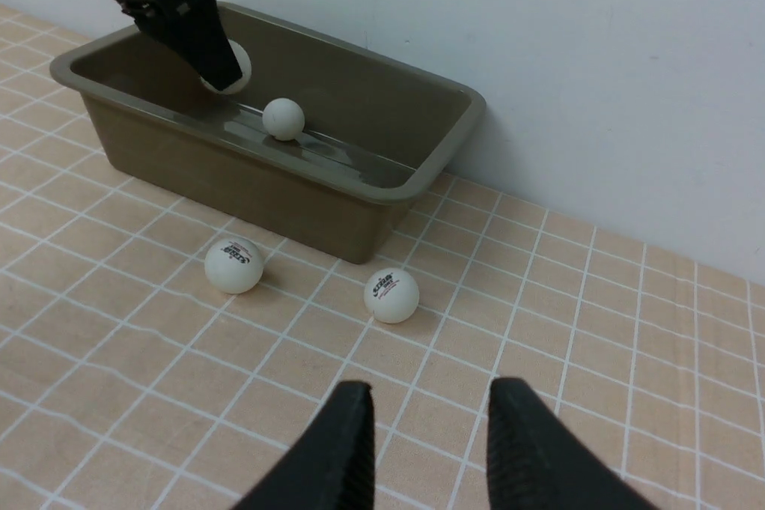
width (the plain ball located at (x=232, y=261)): 0.039 meters
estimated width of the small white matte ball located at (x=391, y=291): 0.039 meters
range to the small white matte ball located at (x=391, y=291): 0.472 meters
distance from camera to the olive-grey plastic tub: 0.469 meters
